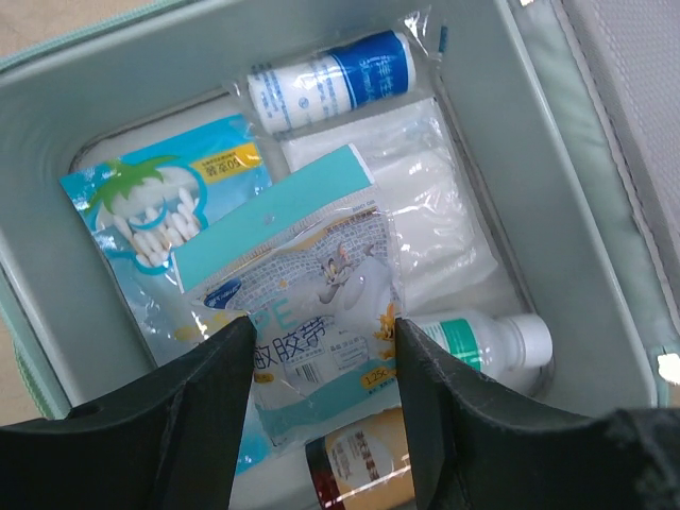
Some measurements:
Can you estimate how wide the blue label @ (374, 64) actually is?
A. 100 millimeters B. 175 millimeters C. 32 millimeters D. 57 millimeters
C
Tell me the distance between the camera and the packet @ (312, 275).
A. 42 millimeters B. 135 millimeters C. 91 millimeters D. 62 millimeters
B
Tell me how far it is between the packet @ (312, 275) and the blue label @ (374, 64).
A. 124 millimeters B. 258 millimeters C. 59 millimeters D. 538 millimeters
A
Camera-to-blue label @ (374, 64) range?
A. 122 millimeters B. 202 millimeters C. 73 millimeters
B
